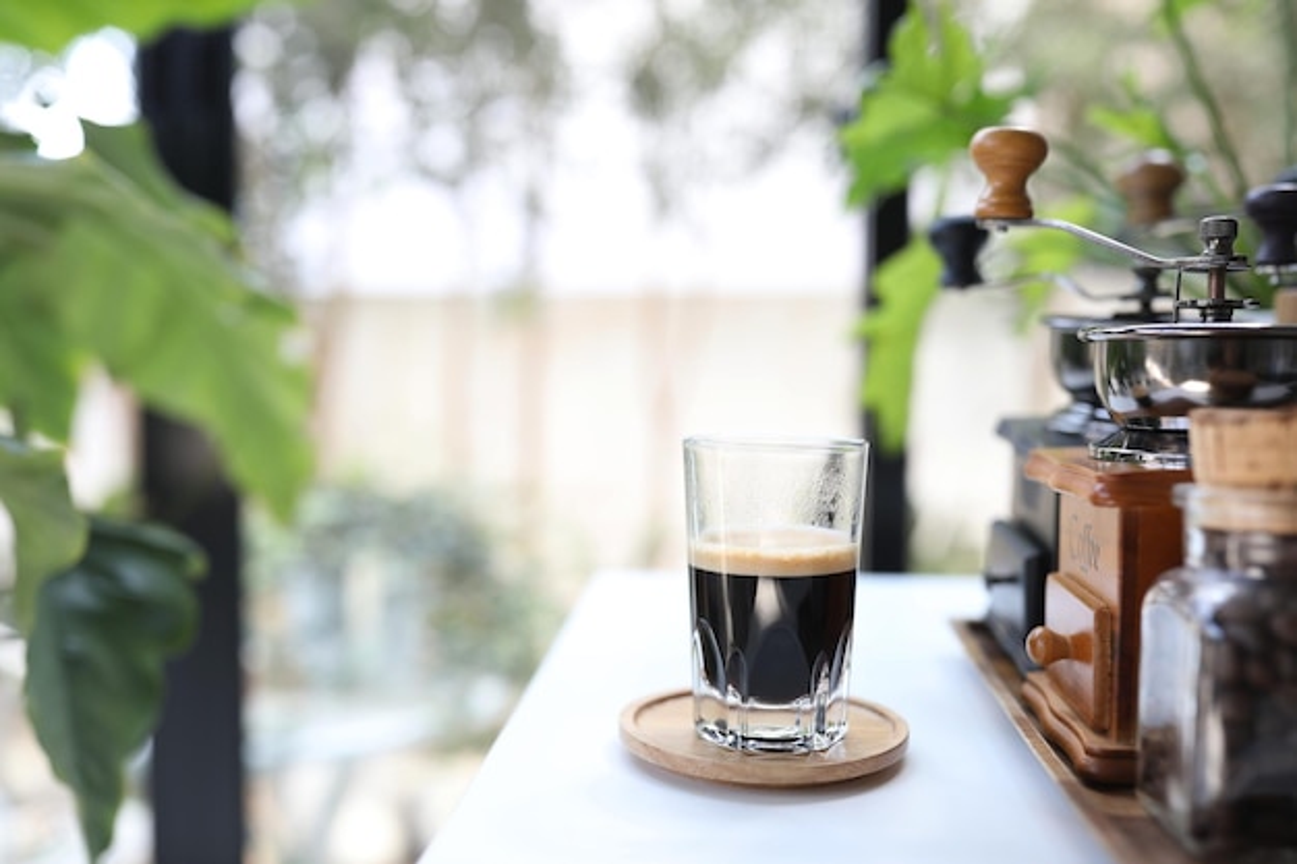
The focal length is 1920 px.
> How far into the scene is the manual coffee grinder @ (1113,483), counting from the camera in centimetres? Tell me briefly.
56.5 centimetres.
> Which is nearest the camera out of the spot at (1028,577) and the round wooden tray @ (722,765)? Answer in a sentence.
That's the round wooden tray @ (722,765).
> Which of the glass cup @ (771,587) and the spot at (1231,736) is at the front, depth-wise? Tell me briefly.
The spot at (1231,736), it seems.
